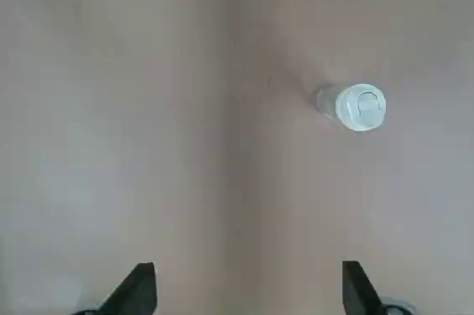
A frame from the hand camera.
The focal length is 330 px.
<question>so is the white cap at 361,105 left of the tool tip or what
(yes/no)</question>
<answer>no</answer>
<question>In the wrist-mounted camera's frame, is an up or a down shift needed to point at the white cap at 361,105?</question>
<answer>up</answer>
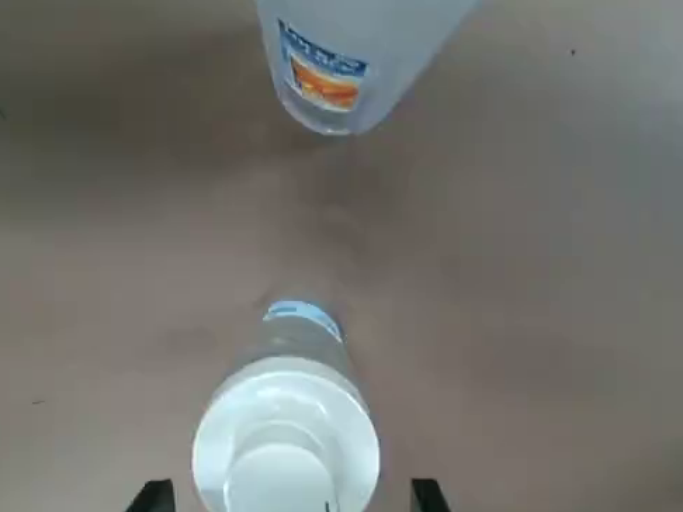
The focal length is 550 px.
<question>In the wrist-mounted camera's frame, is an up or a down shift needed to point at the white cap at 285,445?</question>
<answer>up</answer>
